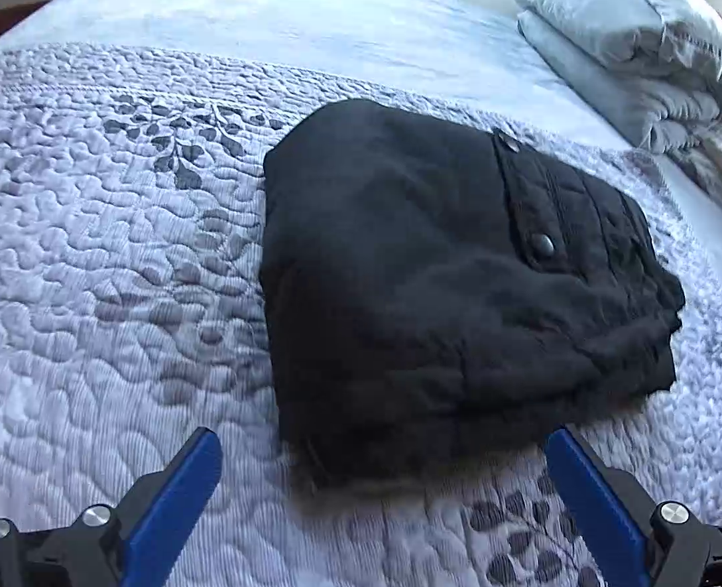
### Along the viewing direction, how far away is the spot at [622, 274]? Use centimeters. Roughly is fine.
~27cm

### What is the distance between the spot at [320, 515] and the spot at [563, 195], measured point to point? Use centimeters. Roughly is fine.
~28cm

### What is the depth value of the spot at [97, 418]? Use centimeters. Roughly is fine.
~18cm

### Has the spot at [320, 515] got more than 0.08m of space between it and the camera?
yes

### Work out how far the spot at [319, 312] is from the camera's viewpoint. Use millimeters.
~178mm

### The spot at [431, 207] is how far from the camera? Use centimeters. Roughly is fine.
~23cm

